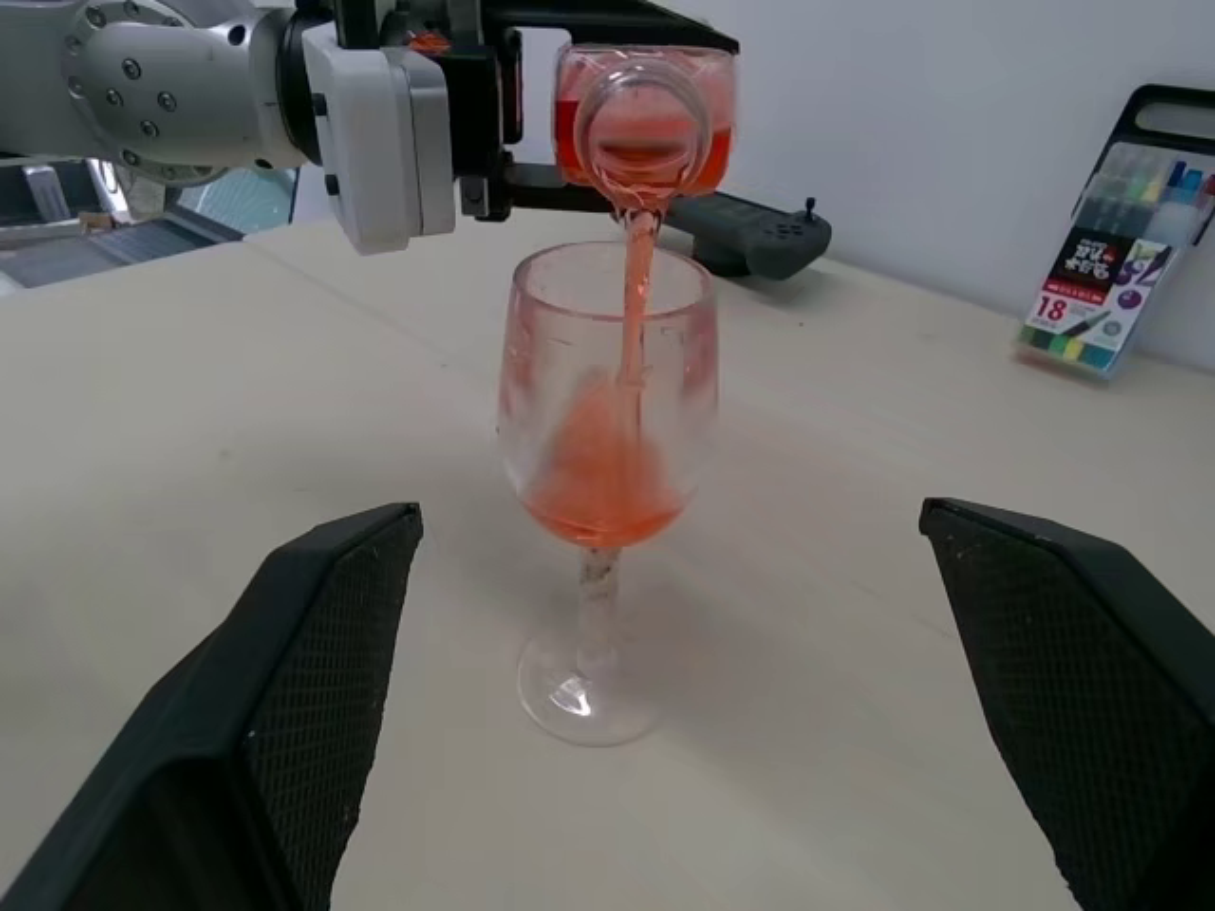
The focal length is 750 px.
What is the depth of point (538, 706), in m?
0.291
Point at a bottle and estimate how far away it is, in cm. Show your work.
Position in the image: (642, 114)
Opposite edges: (555, 127), (733, 127)
Span in pixels = 733 - 555 = 178 px
Physical span ≈ 5.2 cm
Distance from the camera = focal length * physical span / span in pixels = 750 * 5.2 / 178 = 21.9 cm
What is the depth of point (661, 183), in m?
0.213
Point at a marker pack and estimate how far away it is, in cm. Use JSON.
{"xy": [1145, 207], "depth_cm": 50.2}
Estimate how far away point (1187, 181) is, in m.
0.493
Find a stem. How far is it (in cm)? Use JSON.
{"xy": [600, 560], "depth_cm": 27.2}
